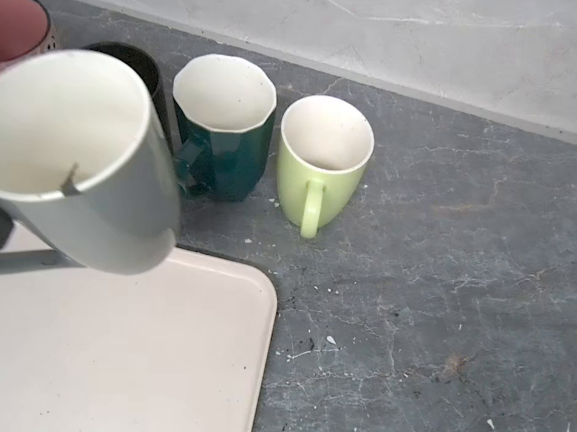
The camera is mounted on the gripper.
Operator: When a scanner sweeps this picture from top to bottom, does it reach the green mug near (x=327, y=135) later than the handle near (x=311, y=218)?
Robot: no
Operator: Turn the image a quarter turn anticlockwise: which of the handle or the green mug is then nearer the left-hand edge?
Robot: the green mug
